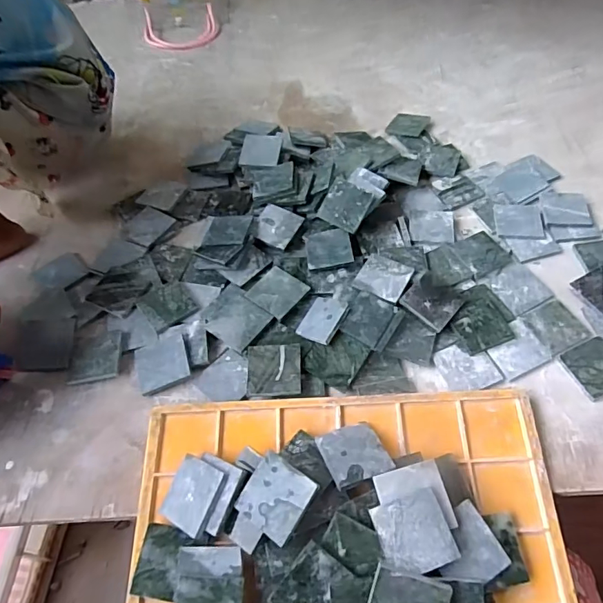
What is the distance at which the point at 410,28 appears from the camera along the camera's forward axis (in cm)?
76.5

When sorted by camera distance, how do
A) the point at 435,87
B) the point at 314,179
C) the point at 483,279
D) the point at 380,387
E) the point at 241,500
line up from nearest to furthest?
the point at 241,500 < the point at 380,387 < the point at 483,279 < the point at 314,179 < the point at 435,87

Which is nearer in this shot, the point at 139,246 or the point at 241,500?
the point at 241,500

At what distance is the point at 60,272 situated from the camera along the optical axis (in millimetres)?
521

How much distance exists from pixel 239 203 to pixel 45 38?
23.8 cm

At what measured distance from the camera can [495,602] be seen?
13.23 inches

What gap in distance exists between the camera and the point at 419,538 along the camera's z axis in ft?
1.069

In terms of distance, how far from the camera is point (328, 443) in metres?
0.384

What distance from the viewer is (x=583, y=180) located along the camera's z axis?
1.820 ft

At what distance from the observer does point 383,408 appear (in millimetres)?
409

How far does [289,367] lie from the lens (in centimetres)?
43.4

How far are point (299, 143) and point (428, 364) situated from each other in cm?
32.7

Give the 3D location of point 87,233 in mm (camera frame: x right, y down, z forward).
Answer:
(-243, -78, 551)

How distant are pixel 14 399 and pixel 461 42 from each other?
2.519ft

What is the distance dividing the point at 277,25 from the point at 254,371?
62.7 centimetres

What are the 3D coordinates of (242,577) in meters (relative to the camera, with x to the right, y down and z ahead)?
(-0.041, 0.195, 0.341)

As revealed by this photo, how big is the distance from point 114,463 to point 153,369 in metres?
0.086

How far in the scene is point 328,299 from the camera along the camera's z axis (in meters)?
0.467

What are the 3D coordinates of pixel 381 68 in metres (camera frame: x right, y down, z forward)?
(0.121, -0.353, 0.715)

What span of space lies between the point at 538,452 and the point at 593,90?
542 mm

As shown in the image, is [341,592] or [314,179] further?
[314,179]

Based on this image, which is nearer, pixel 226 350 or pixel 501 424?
pixel 501 424

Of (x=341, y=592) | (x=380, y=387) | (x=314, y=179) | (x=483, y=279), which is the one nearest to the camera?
(x=341, y=592)
